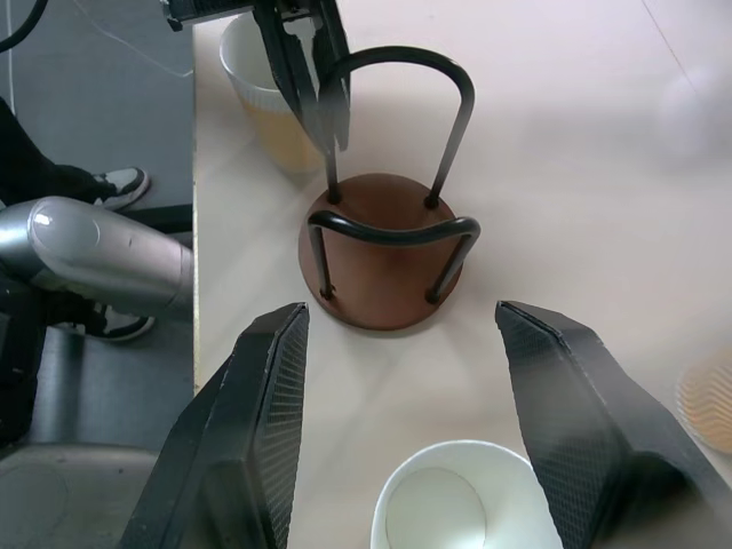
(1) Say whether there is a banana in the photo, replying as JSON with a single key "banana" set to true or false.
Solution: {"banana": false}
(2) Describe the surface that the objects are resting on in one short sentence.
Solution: The objects are on a smooth, pale tabletop.
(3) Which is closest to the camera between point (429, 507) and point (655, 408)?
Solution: Point (655, 408)
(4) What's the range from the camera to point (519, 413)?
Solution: About 90 mm
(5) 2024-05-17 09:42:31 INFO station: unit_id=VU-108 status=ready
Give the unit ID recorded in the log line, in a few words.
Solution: VU-108
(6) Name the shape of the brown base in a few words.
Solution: Round, like a disc
